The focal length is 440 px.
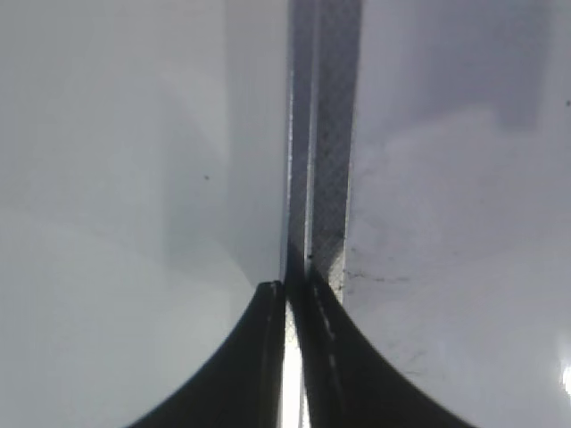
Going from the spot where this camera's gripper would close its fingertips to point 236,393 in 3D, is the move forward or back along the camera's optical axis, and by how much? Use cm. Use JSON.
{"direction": "back", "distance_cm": 5.1}

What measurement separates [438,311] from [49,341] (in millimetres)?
133

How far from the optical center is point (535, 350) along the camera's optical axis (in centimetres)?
15.4

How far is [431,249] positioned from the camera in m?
0.142

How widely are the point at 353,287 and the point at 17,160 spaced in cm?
11.2

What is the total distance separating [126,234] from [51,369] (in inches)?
2.29

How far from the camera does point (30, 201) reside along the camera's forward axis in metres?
0.138

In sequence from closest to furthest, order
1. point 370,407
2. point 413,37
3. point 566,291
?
point 370,407 < point 413,37 < point 566,291

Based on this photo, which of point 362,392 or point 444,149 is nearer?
point 362,392

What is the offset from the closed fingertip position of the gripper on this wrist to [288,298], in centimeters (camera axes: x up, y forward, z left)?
(0.3, 2.5, 0.2)

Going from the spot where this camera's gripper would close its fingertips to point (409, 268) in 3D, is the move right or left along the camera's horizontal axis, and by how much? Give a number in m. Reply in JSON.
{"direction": "right", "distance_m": 0.038}

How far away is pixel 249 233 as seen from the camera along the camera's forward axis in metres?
0.143

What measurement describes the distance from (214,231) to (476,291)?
8.9cm

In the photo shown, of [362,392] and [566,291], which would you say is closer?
[362,392]

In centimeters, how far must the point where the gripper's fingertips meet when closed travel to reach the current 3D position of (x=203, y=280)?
4.2

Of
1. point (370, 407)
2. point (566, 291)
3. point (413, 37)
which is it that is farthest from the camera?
point (566, 291)

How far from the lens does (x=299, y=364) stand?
0.149 m

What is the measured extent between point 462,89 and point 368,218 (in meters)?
0.047

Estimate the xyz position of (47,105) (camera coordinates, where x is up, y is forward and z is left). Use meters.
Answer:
(0.028, 0.131, 0.070)

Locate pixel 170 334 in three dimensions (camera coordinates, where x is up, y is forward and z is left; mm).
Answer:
(-47, 152, 40)

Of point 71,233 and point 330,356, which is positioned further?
point 71,233

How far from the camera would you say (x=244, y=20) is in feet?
0.411

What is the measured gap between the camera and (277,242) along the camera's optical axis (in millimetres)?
144

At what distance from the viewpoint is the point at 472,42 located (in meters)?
0.126

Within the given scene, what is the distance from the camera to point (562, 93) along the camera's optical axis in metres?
0.130

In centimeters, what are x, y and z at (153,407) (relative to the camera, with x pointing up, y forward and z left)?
(-7.5, 16.0, 4.8)

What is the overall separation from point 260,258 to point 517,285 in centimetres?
8.5
